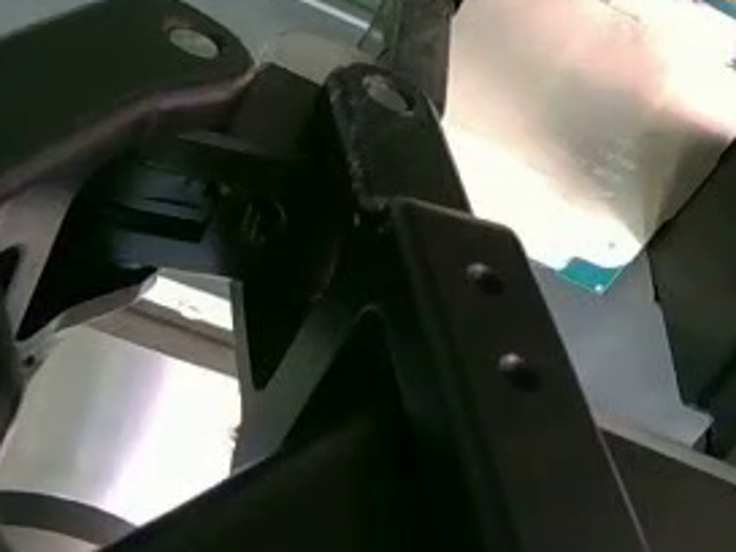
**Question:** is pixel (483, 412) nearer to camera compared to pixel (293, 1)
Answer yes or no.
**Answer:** yes

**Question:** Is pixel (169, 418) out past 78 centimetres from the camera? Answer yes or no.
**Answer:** no

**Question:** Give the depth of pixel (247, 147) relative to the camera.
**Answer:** Close to 10.5 centimetres.

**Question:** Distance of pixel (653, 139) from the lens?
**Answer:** About 14.2 centimetres from the camera.

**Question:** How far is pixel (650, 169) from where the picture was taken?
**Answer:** Roughly 14.3 centimetres from the viewpoint.

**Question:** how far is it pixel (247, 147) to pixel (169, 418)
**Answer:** Straight line: 33.3 centimetres.

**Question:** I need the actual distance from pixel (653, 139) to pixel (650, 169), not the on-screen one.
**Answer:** Roughly 0.4 centimetres in a straight line.

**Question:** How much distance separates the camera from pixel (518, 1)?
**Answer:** Looks like 13.7 centimetres.

